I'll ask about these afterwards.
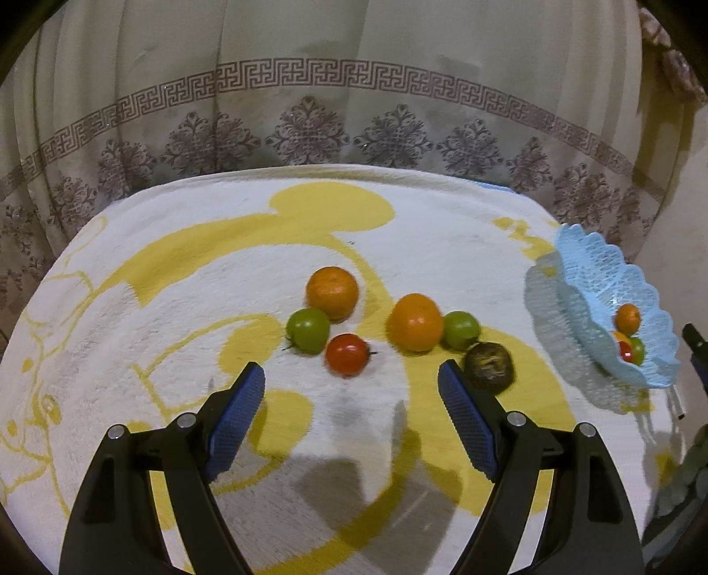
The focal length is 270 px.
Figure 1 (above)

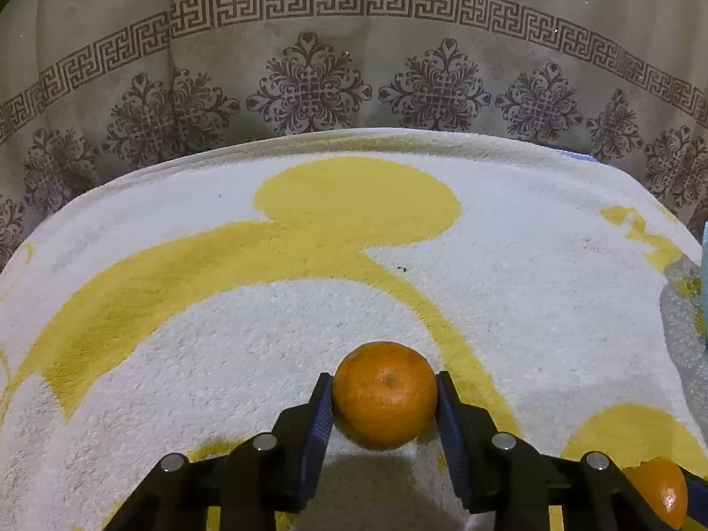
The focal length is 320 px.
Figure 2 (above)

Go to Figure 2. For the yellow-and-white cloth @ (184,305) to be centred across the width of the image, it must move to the right.
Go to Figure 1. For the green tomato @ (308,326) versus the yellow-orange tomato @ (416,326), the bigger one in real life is the yellow-orange tomato.
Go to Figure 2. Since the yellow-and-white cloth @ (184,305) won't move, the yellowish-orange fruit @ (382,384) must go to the left in the image to meet it.
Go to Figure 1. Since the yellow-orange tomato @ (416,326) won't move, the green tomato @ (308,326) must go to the right in the image to meet it.
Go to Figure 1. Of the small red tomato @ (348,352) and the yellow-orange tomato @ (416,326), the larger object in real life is the yellow-orange tomato.
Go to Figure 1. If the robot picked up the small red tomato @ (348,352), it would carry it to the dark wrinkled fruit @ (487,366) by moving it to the right in the frame.
